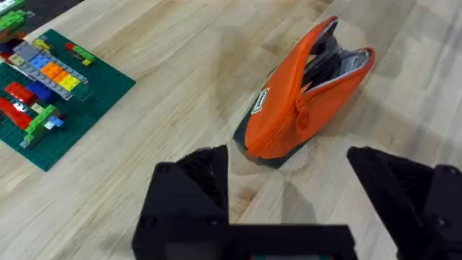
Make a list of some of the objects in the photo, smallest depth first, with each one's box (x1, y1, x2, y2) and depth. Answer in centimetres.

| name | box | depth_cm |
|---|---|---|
| colorful lego brick | [14, 41, 39, 61] | 28.9 |
| orange zipper pouch | [234, 17, 375, 168] | 29.0 |
| colorful lego brick | [40, 62, 63, 79] | 29.0 |
| colorful lego brick | [29, 54, 50, 70] | 29.1 |
| colorful lego brick | [59, 74, 80, 91] | 29.1 |
| colorful lego brick | [19, 62, 72, 100] | 29.1 |
| colorful lego brick | [9, 54, 25, 66] | 29.1 |
| colorful lego brick | [52, 70, 70, 87] | 29.2 |
| colorful lego brick | [25, 105, 56, 134] | 30.2 |
| colorful lego brick | [31, 103, 44, 114] | 31.2 |
| colorful lego brick | [48, 116, 64, 127] | 31.3 |
| colorful lego brick | [0, 98, 32, 130] | 31.8 |
| colorful lego brick | [4, 82, 35, 105] | 32.3 |
| colorful lego brick | [26, 82, 52, 101] | 32.8 |
| colorful lego brick | [32, 38, 51, 51] | 36.0 |
| green lego baseplate | [0, 30, 136, 171] | 37.0 |

